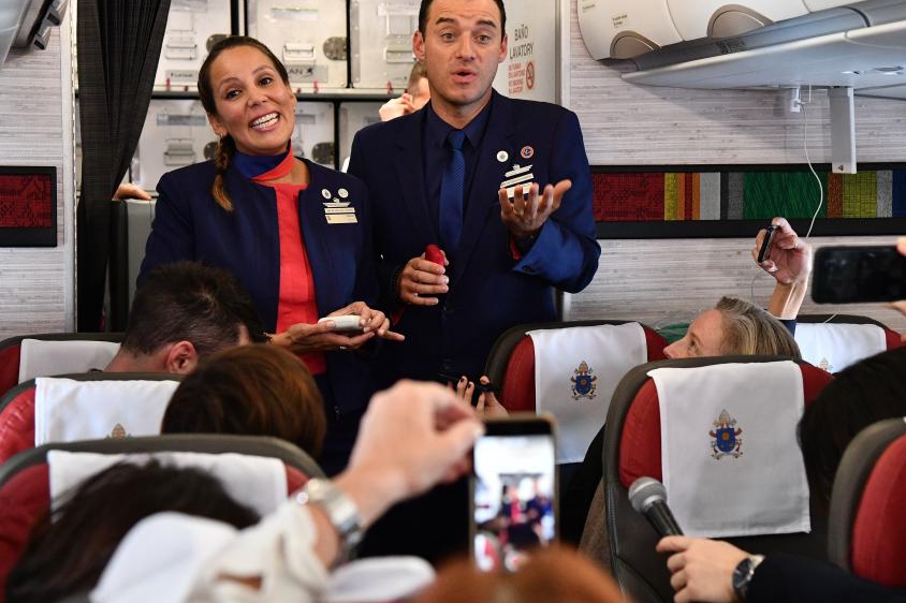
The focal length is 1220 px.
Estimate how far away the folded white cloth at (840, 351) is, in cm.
449.6
